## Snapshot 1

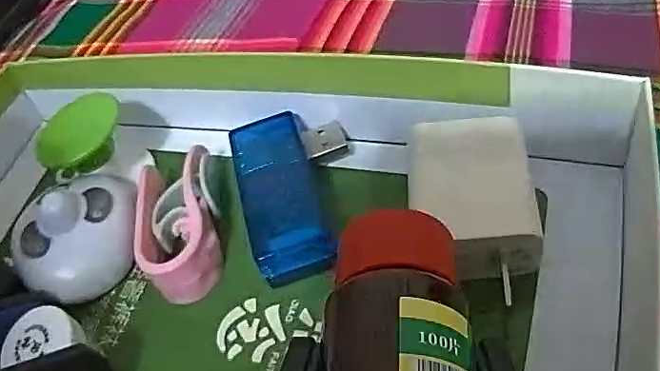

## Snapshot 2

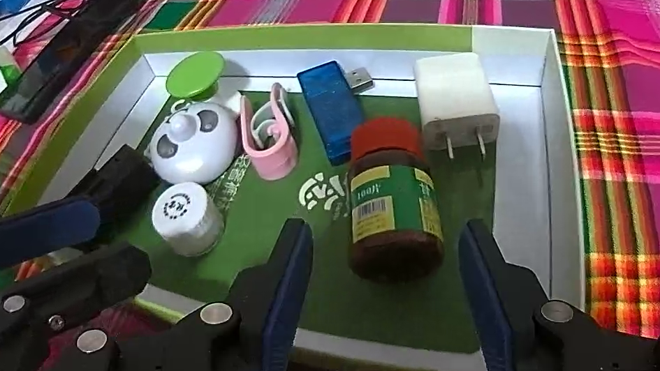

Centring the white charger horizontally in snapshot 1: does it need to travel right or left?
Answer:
Left
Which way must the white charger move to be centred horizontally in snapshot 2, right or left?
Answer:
Left
